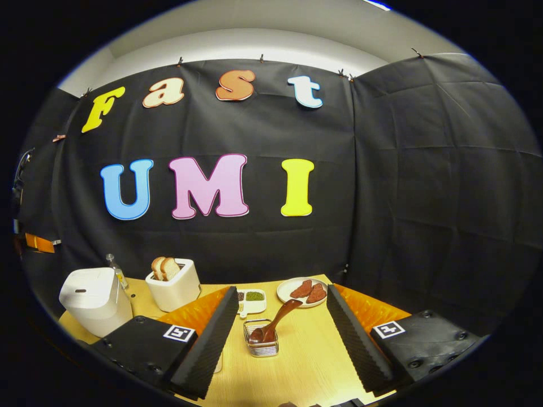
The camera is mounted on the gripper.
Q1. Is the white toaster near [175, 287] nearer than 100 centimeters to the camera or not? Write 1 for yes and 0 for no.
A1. 1

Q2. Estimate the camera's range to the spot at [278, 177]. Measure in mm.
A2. 827 millimeters

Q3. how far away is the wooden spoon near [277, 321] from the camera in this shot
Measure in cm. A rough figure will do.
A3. 33 centimeters

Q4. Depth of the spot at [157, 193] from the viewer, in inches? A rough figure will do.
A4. 27 inches

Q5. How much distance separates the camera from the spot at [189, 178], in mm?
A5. 727 millimeters

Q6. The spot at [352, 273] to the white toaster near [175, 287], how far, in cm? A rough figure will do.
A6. 93 centimeters

